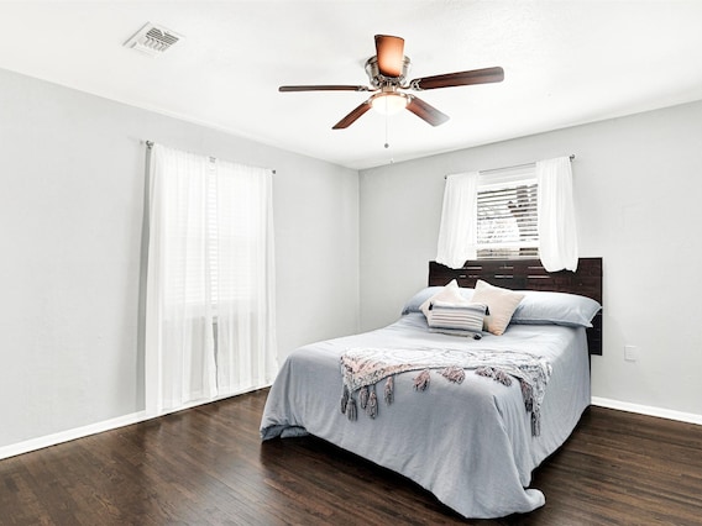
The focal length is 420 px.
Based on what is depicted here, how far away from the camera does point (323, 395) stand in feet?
9.03

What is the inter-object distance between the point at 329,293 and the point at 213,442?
2.48 meters

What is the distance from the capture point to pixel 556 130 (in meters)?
3.95

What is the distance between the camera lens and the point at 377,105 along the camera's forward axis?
2.57 m

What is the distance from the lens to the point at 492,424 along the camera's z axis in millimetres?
2008

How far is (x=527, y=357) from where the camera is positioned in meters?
2.56

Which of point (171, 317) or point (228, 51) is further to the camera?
point (171, 317)

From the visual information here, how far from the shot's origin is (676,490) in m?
2.24

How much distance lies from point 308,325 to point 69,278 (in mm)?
2471

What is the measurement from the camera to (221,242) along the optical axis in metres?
3.92

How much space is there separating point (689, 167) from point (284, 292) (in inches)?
150

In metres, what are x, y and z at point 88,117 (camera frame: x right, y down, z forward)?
(-1.97, -1.09, 3.18)

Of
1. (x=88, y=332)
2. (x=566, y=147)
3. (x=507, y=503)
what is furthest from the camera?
(x=566, y=147)

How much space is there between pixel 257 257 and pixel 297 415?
180 centimetres

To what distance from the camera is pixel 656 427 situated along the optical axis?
314 cm

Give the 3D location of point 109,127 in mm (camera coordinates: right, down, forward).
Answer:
(-1877, -1051, 3288)

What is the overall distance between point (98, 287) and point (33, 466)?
1.23 metres

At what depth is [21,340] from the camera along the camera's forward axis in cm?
284

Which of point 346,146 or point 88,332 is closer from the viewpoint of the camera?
point 88,332

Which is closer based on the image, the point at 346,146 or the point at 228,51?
the point at 228,51

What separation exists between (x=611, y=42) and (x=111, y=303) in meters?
3.82

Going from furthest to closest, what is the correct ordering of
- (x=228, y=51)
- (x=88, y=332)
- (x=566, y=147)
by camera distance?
(x=566, y=147) → (x=88, y=332) → (x=228, y=51)

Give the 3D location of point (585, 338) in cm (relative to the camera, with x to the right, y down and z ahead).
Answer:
(198, 64, 355)
